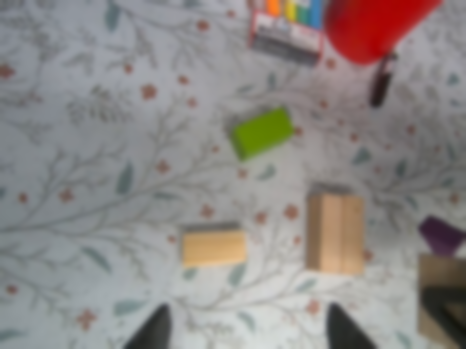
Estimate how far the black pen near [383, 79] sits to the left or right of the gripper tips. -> right by 186 mm
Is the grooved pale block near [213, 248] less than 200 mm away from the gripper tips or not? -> yes
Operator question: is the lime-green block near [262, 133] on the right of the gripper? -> yes
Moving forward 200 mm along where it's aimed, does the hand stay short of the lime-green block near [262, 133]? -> no
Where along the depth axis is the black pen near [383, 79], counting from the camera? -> 308 mm
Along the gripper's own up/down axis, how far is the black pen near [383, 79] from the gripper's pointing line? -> up by 71 mm
